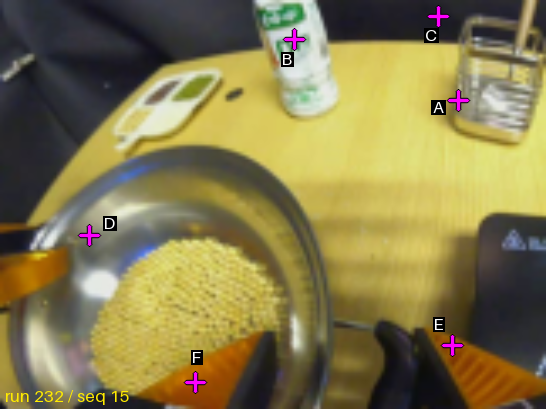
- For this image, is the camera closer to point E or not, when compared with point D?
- yes
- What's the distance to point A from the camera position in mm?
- approx. 243 millimetres
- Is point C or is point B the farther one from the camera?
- point C
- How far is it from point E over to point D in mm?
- approx. 284 millimetres
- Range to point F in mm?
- approx. 98 millimetres
